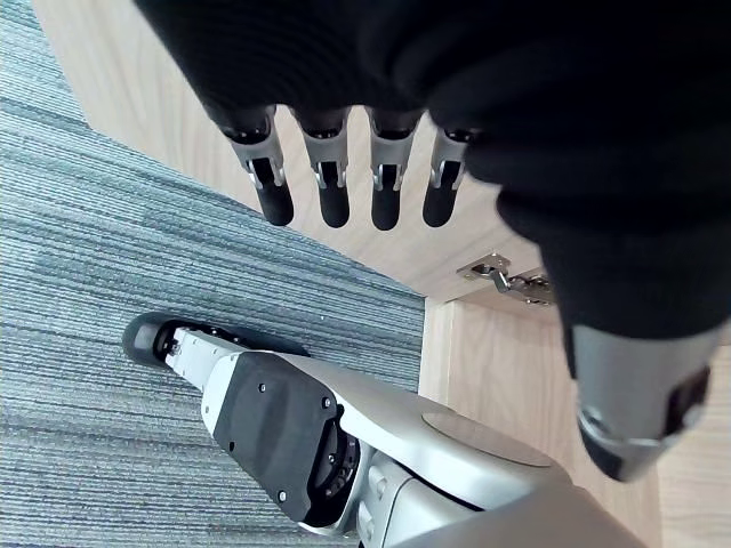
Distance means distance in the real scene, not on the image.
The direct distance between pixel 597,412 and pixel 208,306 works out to 42 centimetres.
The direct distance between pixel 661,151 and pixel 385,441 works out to 10 centimetres.
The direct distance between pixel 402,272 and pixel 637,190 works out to 37 centimetres.
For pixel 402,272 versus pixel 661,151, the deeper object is pixel 402,272.
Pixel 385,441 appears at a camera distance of 10 centimetres.
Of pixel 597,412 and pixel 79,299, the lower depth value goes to pixel 597,412.
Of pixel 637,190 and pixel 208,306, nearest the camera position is pixel 637,190.
